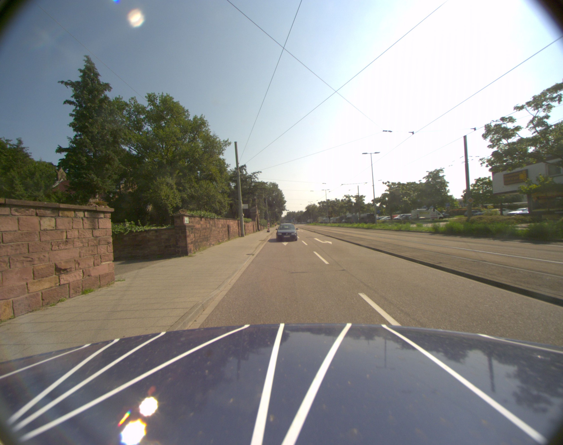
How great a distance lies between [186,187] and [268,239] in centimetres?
1413

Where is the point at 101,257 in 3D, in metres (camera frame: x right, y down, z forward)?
(-4.49, 0.81, 4.91)

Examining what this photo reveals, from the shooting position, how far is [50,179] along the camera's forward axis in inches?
702

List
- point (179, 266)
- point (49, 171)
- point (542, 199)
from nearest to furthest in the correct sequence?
point (179, 266)
point (49, 171)
point (542, 199)

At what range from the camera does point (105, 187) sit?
37.2 ft

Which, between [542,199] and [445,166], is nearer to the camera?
[542,199]

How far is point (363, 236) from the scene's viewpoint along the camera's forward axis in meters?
17.2

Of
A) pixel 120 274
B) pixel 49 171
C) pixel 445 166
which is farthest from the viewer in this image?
pixel 445 166

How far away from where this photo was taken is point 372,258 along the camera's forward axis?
8.33 meters

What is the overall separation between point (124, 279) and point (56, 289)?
256 centimetres

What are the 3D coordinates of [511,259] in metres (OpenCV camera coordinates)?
(7.61, 1.16, 6.56)

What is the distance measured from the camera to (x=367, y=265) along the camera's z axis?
7294 mm

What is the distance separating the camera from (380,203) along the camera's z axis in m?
45.0

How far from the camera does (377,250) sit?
10041mm

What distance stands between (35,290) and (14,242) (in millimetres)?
919

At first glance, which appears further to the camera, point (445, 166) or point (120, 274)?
point (445, 166)

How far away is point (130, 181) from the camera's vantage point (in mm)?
23690

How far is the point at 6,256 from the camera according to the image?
127 inches

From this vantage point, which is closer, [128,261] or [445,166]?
[128,261]

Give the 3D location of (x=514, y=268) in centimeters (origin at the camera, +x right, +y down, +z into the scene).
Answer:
(661, 124, 565)

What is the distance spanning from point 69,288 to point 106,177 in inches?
385

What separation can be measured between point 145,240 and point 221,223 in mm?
6260

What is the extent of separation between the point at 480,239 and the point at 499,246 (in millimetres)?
2733
